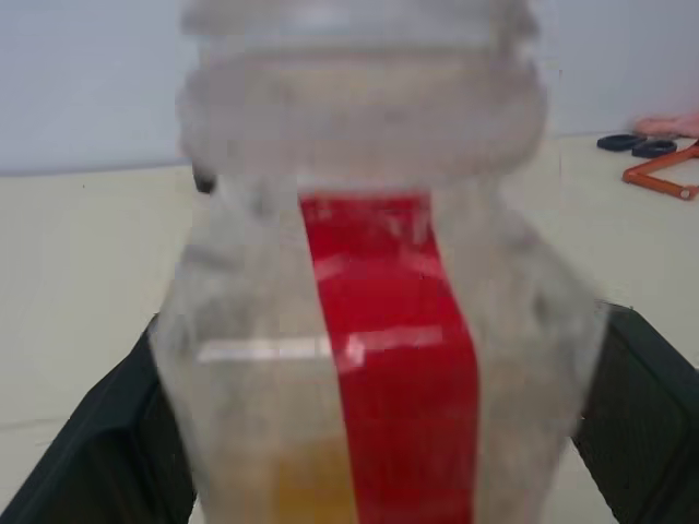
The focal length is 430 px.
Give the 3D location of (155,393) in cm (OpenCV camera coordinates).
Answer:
(-3.0, 2.0, 6.6)

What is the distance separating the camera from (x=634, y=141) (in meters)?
0.530

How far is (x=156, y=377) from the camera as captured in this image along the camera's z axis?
0.226 ft

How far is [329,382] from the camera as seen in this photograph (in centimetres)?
6.7

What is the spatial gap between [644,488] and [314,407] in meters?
0.051

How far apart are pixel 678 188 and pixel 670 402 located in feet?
1.456

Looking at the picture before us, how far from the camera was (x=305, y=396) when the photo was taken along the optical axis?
0.211 feet

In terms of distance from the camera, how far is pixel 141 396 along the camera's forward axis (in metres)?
0.064

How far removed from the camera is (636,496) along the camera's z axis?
66 millimetres

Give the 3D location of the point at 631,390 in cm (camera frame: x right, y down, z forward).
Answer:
(4.5, 2.0, 6.9)

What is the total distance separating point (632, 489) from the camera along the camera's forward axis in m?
0.067

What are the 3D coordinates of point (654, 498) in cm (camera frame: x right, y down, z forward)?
(4.4, 3.5, 6.3)

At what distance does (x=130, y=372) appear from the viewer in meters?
0.069

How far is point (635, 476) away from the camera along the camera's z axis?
6.7cm
